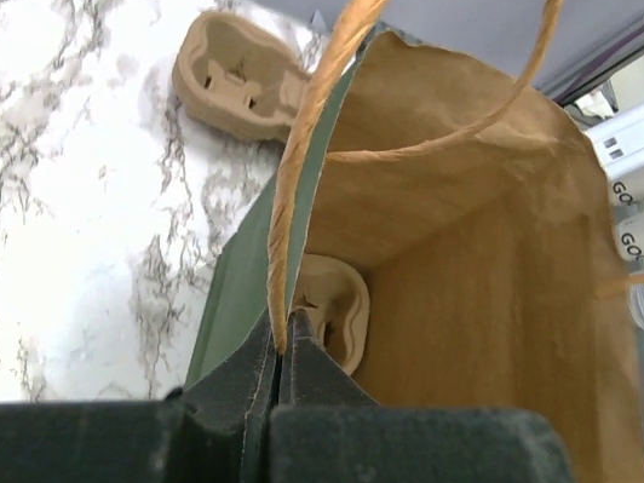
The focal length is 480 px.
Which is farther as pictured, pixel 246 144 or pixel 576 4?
pixel 576 4

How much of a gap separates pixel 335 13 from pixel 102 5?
0.29 meters

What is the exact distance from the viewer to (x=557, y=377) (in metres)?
0.23

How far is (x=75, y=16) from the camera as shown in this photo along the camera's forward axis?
41.9cm

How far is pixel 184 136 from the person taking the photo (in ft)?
1.43

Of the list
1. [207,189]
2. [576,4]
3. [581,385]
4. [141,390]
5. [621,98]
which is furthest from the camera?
[621,98]

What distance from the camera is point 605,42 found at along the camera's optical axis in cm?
65.1

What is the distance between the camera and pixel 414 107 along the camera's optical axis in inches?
9.05

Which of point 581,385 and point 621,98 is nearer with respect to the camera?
point 581,385

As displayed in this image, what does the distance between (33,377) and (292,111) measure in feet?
0.96

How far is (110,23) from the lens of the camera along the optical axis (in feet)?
1.43

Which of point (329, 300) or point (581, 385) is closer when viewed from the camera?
point (581, 385)

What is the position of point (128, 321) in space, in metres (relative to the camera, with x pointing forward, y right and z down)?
(0.354, -0.148, 0.061)

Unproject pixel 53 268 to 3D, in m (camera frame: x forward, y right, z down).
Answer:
(0.340, -0.198, 0.019)

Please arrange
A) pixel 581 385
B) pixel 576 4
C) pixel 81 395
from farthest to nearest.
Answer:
1. pixel 576 4
2. pixel 81 395
3. pixel 581 385

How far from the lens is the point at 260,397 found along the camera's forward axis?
80mm

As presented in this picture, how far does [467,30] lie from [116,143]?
0.48m

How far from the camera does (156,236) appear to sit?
38.8cm

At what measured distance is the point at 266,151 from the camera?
1.554 ft

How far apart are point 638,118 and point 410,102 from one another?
27.4 centimetres

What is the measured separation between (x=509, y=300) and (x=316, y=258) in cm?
15.1

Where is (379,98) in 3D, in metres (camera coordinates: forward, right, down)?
(0.227, 0.027, -0.067)

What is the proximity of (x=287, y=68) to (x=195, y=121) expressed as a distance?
0.10m
